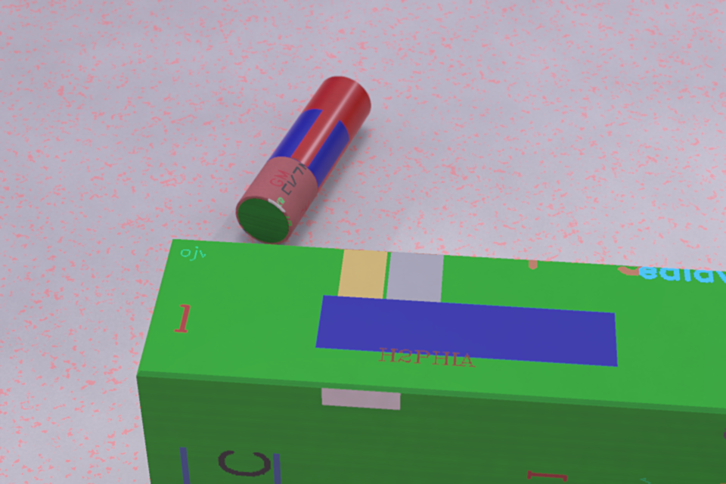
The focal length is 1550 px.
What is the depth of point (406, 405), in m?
0.30
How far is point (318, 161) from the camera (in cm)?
46.8
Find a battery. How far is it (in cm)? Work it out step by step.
Location: (303, 160)
Opposite edges: (280, 143), (328, 175)
Apparent span = sqrt((328 - 280)^2 + (175 - 143)^2) = 58 px
Real span: about 1.8 cm
Depth = focal length * real span / apparent span = 1550 * 1.8 / 58 = 48.1 cm
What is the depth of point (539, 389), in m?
0.30
